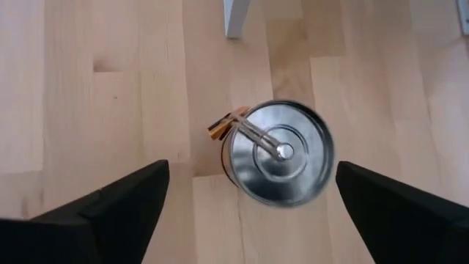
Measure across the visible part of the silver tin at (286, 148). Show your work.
Physical size ≈ 7.4 cm
Endpoints: (246, 192), (318, 115)
Size in pixels = √((318 − 246)² + (192 − 115)²) = 105 px
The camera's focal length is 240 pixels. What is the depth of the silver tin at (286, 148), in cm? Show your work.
Depth = focal length × physical size / size in pixels = 240 × 7.4 / 105 = 16.9 cm
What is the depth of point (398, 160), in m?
0.270
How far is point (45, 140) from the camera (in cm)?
23.0
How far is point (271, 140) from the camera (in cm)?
16.0
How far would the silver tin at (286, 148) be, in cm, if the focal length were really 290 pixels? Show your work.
Depth = focal length × physical size / size in pixels = 290 × 7.4 / 105 = 20.4 cm
